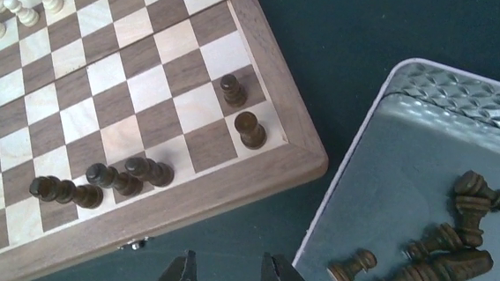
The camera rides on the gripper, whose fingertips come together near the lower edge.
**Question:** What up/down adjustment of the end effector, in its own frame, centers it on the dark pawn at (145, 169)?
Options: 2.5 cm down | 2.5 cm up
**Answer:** 2.5 cm down

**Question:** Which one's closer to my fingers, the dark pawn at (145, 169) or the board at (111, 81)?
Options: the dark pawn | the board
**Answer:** the dark pawn

